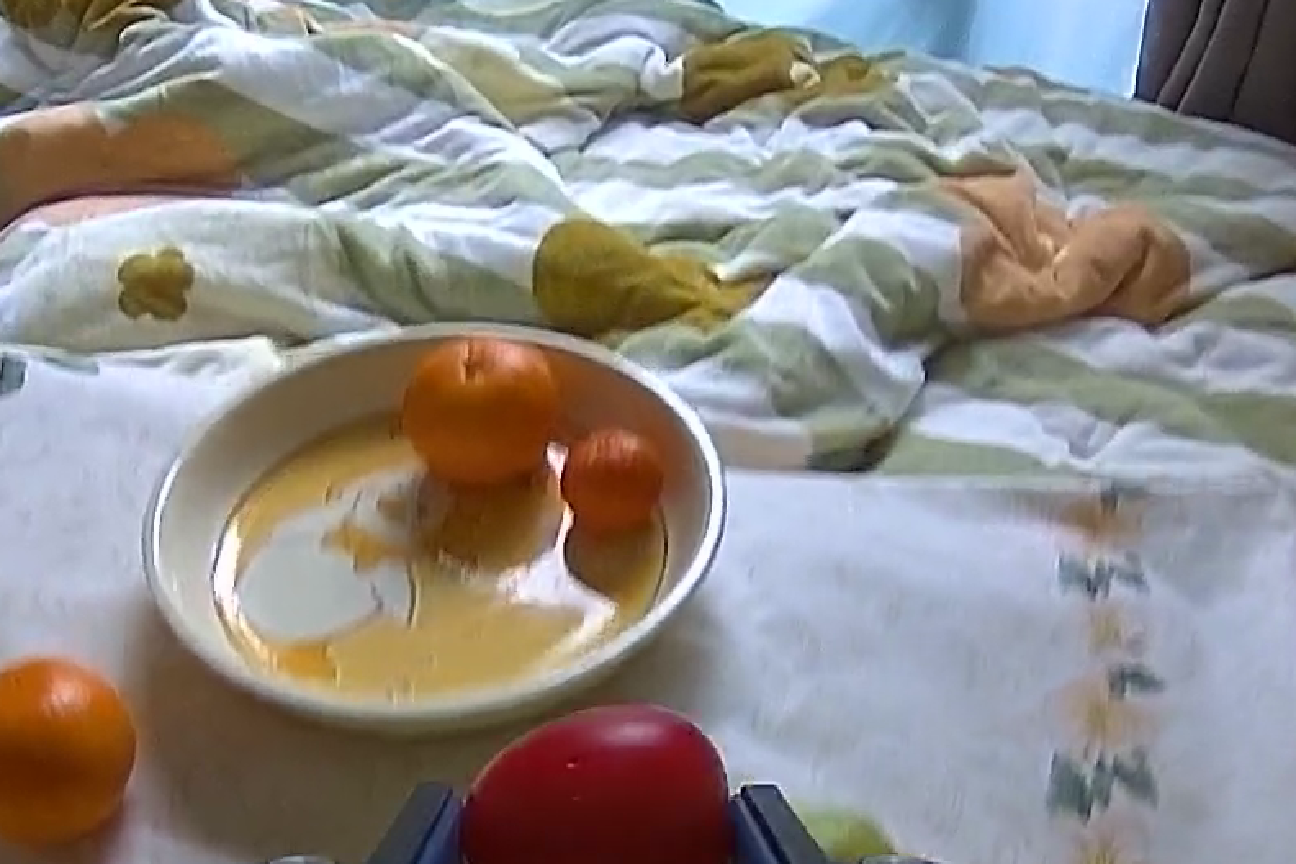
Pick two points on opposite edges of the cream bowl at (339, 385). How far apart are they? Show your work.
True span: about 19.2 cm
Edges: (148, 573), (722, 485)
Span in the image = sqrt((722 - 148)^2 + (573 - 485)^2) = 581 px
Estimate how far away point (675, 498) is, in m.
0.425
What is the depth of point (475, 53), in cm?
112.7
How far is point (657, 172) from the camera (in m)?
1.064
